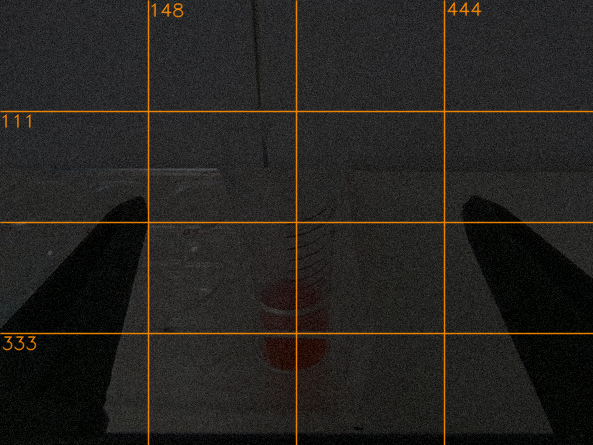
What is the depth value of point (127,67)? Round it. 0.25 metres.
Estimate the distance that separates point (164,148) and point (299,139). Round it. 0.10 metres.
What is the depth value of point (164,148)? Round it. 0.29 metres.
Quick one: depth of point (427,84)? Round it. 0.26 metres.
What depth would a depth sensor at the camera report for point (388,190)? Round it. 0.29 metres.
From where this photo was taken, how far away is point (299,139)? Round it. 0.29 metres.
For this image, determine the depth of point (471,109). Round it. 0.28 metres.
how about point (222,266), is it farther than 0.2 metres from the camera Yes.
